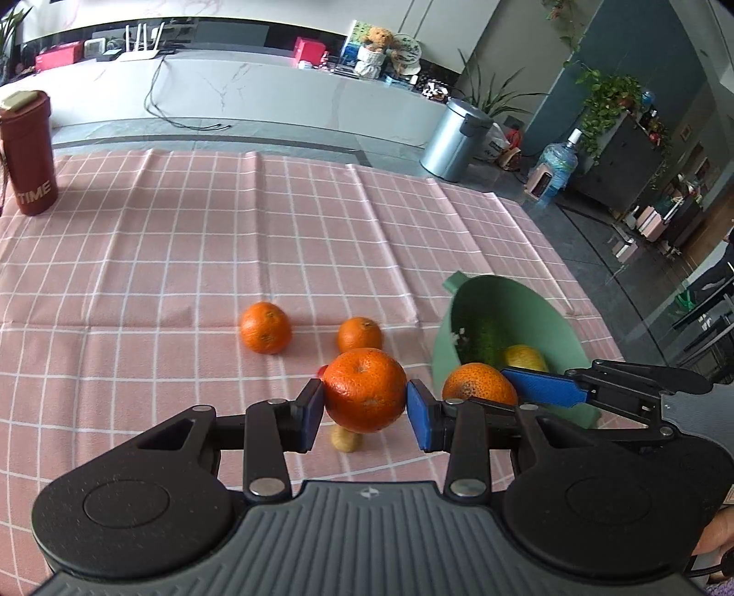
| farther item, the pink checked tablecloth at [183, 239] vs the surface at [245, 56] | surface at [245, 56] |
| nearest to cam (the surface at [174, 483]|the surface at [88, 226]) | surface at [174, 483] |
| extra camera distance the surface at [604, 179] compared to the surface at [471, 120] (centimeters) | 96.4 |
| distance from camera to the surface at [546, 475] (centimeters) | 5.8 |
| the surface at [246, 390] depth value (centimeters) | 27.1 |
